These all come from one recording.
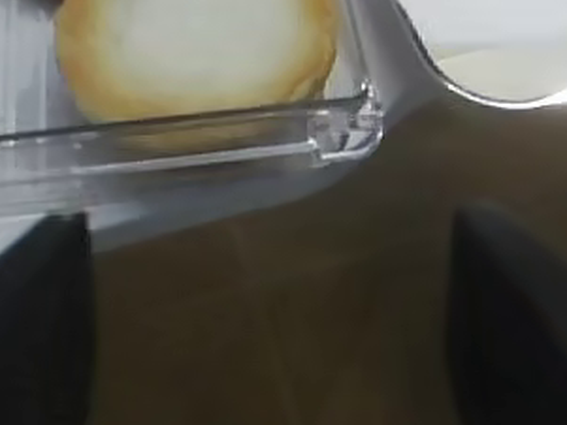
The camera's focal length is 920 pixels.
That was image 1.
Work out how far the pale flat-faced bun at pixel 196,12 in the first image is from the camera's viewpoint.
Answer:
~296 millimetres
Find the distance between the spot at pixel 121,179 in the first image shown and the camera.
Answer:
~298 millimetres
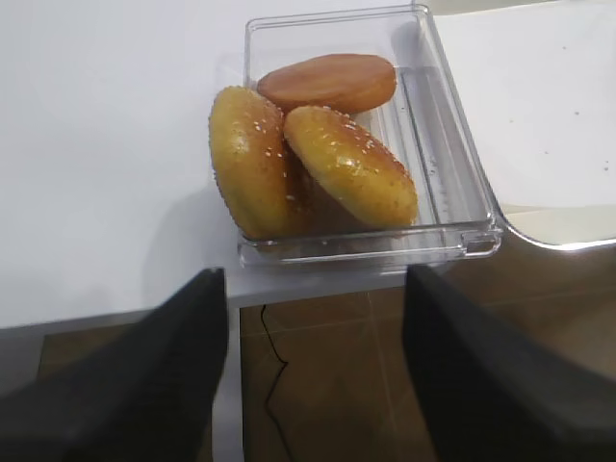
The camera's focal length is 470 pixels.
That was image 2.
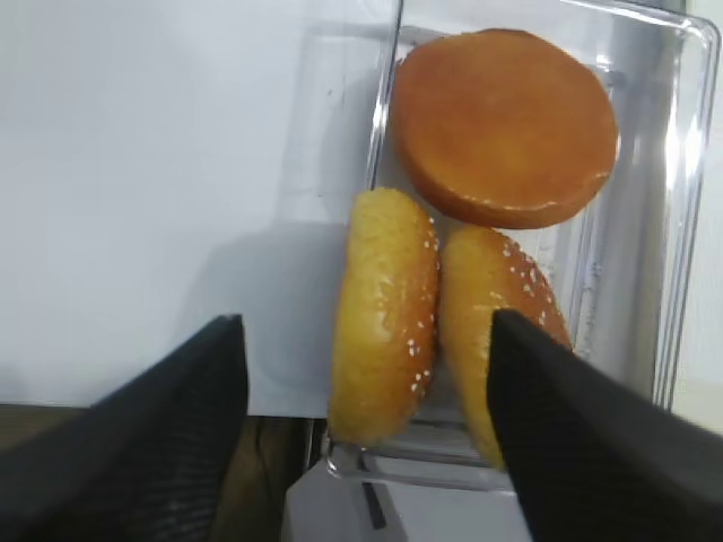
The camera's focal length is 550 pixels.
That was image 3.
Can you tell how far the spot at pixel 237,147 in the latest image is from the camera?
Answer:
~250 millimetres
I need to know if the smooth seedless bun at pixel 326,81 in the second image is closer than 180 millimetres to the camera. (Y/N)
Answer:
N
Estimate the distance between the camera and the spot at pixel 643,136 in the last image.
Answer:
~273 millimetres
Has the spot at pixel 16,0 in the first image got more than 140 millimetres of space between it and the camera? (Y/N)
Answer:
Y
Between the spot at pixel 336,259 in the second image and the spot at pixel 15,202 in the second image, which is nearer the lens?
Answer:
the spot at pixel 336,259 in the second image
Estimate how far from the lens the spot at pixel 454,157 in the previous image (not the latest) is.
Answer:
~326 millimetres
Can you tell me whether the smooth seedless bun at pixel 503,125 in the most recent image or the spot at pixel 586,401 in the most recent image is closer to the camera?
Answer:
the spot at pixel 586,401 in the most recent image
